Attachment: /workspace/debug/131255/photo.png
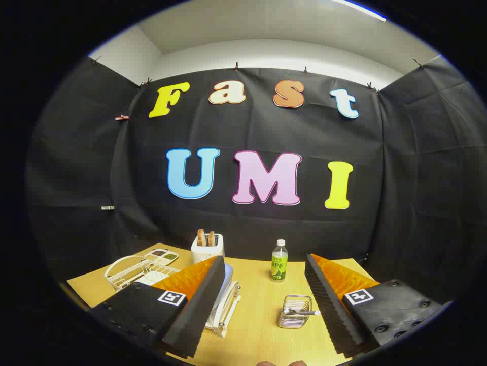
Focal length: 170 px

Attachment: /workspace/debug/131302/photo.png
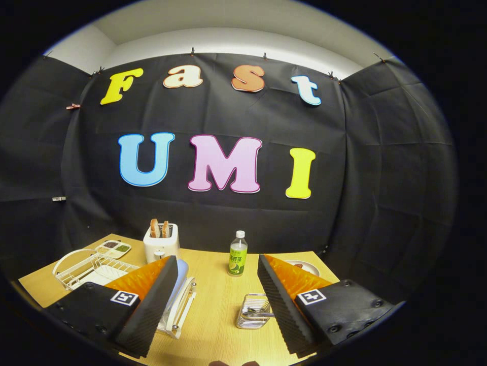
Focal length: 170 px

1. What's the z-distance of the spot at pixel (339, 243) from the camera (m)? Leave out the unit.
0.848
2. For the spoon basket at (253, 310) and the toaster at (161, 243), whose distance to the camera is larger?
toaster
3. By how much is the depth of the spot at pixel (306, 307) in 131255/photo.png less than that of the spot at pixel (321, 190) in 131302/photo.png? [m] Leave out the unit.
0.574
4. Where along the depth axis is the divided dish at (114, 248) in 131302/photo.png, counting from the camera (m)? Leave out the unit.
0.520
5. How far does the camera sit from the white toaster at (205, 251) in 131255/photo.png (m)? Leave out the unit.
0.533
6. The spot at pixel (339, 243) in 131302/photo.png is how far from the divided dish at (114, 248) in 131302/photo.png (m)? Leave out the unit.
1.228
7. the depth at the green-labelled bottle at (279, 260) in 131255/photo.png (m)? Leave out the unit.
0.510
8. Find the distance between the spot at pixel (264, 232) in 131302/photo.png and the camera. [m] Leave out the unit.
0.816
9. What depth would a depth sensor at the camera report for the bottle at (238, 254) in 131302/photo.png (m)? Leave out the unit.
0.495
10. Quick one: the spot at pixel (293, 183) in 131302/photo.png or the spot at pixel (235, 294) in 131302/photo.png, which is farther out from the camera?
spot at pixel (293, 183) in 131302/photo.png
